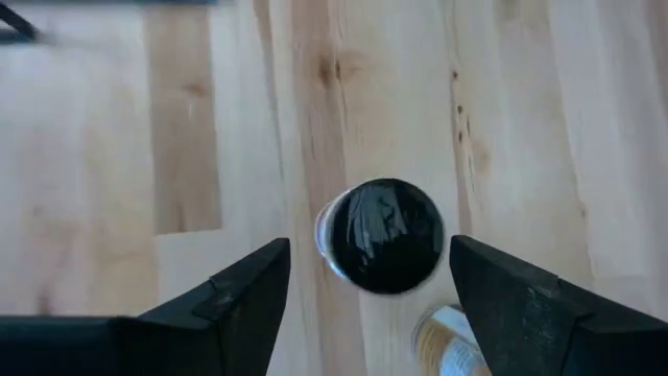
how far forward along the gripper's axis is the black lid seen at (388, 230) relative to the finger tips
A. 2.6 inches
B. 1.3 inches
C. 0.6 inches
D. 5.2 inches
C.
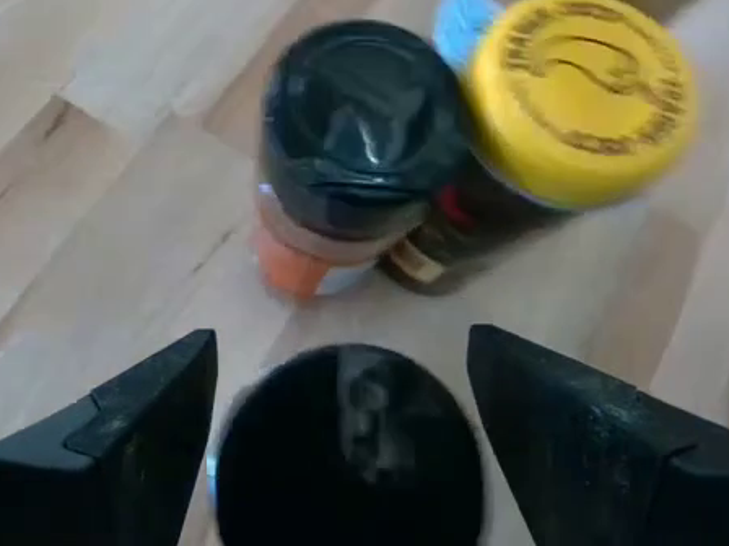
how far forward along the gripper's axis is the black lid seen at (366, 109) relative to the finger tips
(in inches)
0.7 inches.
